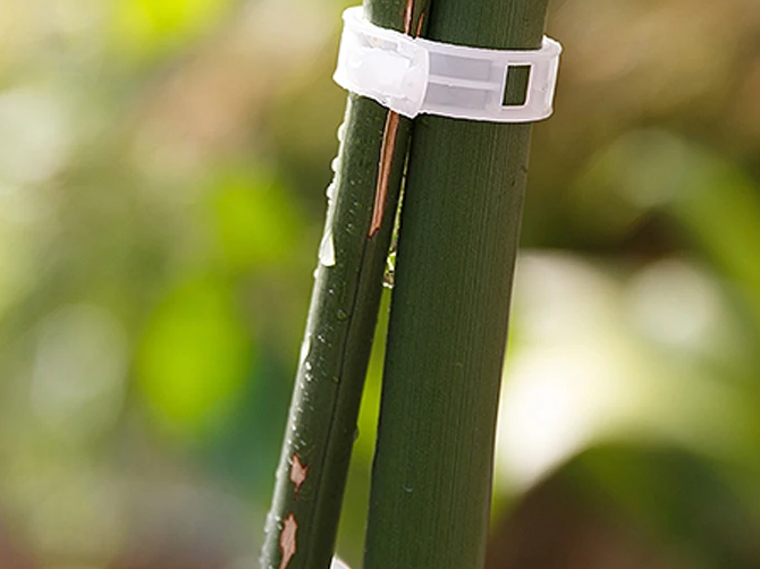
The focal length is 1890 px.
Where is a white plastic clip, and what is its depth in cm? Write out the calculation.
Position in the image: (446, 76)
Edge pixels: (339, 58), (552, 92)
Size in the image = sqrt((552 - 339)^2 + (92 - 58)^2) = 216 px
True size: about 2.5 cm
Depth = focal length * true size / size in the image = 1890 * 2.5 / 216 = 21.9 cm
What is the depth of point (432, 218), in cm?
22.4
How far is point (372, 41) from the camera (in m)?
0.22
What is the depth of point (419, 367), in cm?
22.6
